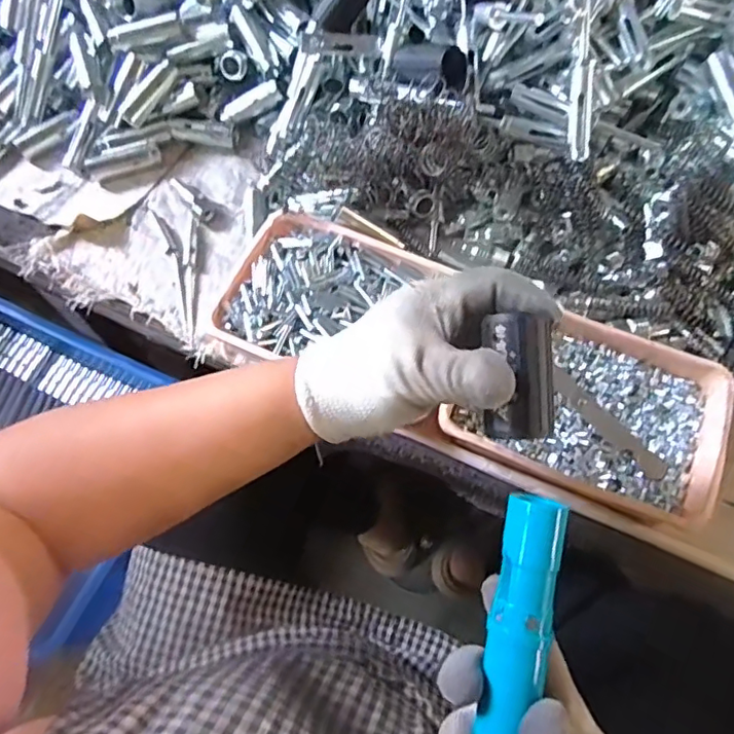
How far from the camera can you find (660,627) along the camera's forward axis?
519 mm

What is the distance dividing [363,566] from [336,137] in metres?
0.714

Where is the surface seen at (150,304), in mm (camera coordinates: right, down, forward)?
(-195, -56, 519)

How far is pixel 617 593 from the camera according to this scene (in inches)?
22.54

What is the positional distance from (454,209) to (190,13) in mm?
325

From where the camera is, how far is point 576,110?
47.6cm

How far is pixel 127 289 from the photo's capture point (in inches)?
20.67

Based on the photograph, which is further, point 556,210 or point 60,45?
point 60,45

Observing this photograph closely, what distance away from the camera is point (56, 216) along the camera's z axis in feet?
1.826

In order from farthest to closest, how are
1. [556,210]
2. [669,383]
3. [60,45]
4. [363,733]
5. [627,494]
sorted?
[60,45] → [556,210] → [669,383] → [627,494] → [363,733]

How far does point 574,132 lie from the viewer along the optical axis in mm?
479

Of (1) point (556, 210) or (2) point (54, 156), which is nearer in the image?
(1) point (556, 210)

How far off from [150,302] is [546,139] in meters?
0.384

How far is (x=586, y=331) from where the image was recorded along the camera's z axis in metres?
0.481

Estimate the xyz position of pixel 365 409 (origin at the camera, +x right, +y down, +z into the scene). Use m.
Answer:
(-0.001, 0.022, 0.295)

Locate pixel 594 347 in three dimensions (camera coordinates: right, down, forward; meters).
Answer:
(0.190, -0.016, 0.480)

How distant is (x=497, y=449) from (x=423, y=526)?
0.524 meters

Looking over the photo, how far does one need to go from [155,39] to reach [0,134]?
7.37 inches

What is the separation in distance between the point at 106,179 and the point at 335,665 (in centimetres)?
49.2

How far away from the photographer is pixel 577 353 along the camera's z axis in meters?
0.481

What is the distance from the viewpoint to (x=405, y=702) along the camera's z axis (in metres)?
0.382

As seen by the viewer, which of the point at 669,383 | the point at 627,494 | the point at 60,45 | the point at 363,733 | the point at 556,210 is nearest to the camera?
the point at 363,733

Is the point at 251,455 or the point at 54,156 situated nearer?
the point at 251,455
